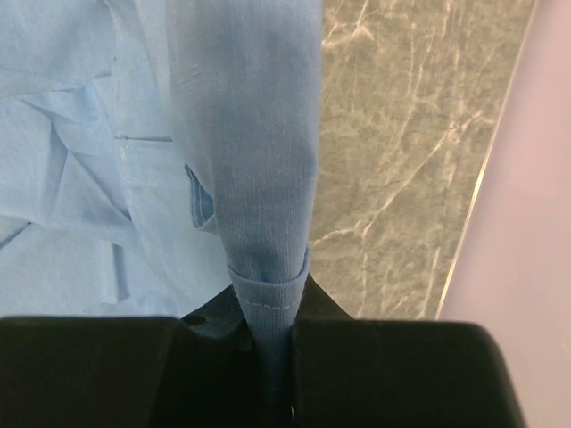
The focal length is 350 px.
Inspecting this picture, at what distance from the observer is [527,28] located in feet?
1.44

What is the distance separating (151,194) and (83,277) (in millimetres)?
78

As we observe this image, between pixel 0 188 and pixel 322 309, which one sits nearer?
pixel 322 309

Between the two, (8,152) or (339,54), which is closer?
(8,152)

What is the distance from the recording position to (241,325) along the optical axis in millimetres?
74

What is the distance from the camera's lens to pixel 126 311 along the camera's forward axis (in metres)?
0.26

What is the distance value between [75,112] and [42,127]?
2.1cm

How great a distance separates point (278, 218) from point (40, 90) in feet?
0.68

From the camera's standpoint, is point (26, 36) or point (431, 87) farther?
point (431, 87)

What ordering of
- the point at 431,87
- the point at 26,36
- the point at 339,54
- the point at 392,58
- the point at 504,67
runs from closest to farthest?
the point at 26,36 → the point at 339,54 → the point at 392,58 → the point at 431,87 → the point at 504,67

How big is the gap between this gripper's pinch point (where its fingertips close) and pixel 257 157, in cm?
8.1

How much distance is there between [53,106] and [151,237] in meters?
0.10

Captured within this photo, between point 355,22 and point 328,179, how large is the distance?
14.1 cm

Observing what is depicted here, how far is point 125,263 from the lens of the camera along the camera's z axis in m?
0.25

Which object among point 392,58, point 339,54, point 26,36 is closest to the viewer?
point 26,36

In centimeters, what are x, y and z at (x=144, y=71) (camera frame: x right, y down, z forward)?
(-8.7, -8.3, 20.6)

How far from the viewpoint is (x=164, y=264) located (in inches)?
9.70

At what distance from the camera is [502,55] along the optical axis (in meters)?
0.43

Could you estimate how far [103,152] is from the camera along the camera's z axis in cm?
22.2

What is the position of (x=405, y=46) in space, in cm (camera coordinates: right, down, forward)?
(11.2, -16.4, 34.4)

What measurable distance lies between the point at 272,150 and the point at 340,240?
0.30 meters

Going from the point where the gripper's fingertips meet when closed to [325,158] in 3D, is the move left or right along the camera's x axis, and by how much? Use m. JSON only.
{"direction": "right", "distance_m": 0.036}

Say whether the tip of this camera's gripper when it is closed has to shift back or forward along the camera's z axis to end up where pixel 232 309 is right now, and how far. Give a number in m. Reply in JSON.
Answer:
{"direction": "back", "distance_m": 0.067}

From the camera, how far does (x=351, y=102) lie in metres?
0.33

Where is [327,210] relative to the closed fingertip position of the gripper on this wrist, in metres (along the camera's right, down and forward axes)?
(0.040, -0.020, 0.198)

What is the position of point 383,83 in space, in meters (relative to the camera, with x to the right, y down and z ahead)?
(0.089, -0.126, 0.342)

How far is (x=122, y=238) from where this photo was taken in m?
0.24
